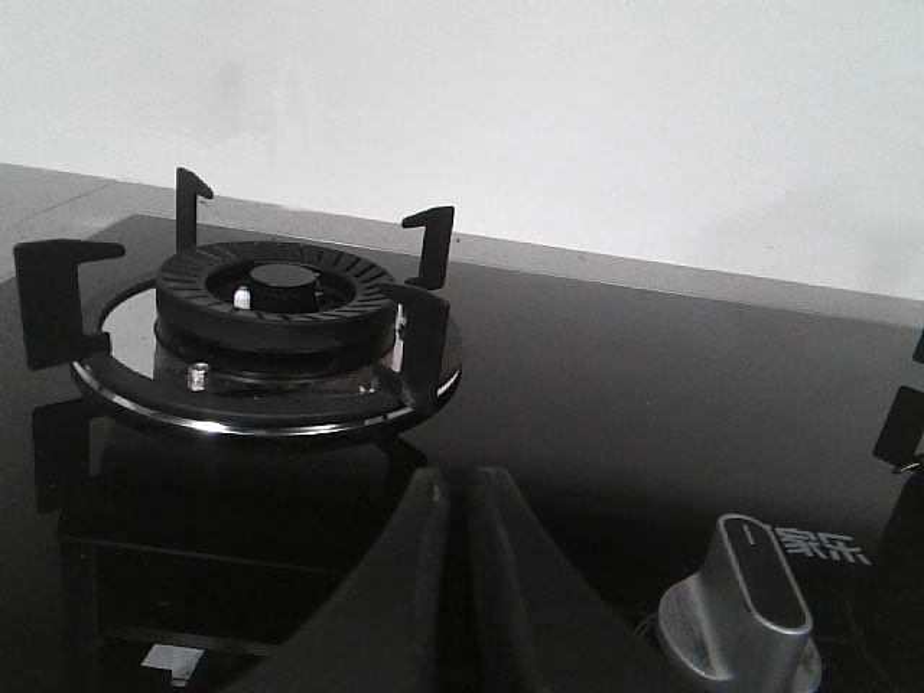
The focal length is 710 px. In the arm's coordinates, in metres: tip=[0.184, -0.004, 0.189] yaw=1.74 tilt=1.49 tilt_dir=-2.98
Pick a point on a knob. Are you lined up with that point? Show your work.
Knob: pixel (744, 592)
Going straight down, the gripper lands: below the picture
Offset right in the picture ≈ 0.077 m
Offset up in the picture ≈ 0.040 m
Picture right, in the arm's axes = (cos(yaw), sin(yaw)) = (cos(1.74), sin(1.74)) = (-0.168, 0.986)
Picture up, in the arm's axes = (-sin(yaw), cos(yaw)) = (-0.986, -0.168)
Move = offset right · picture right + offset up · picture up = 0.077 · (-0.168, 0.986) + 0.040 · (-0.986, -0.168) = (-0.052, 0.069) m
Target = tip + move = (0.184, -0.004) + (-0.052, 0.069) = (0.132, 0.065) m
Length of the move = √((-0.052)² + 0.069²) = 0.086 m
Lined up (within 0.02 m)? 0.086 ≥ 0.02, so no
